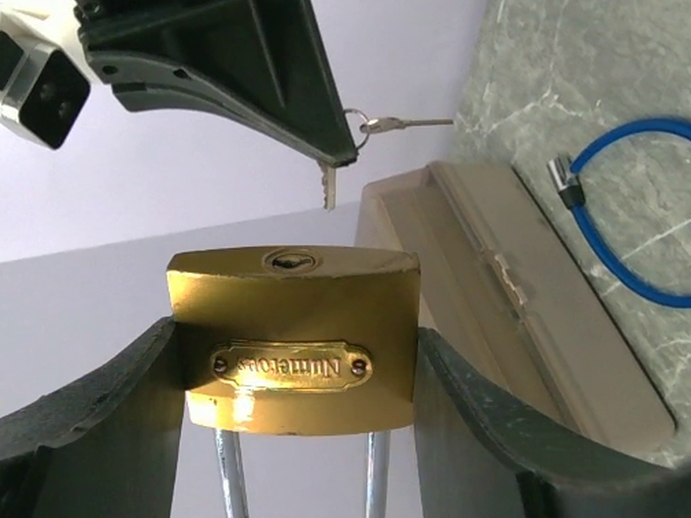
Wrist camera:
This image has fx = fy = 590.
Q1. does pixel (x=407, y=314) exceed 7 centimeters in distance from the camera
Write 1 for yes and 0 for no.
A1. 1

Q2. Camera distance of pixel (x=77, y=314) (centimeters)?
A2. 93.1 centimeters

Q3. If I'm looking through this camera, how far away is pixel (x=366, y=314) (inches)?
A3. 5.2 inches

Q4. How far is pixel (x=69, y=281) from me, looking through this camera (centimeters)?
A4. 96.4 centimeters

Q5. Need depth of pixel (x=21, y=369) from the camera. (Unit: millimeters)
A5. 872 millimeters

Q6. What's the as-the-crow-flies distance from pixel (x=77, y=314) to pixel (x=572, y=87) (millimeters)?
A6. 782 millimeters

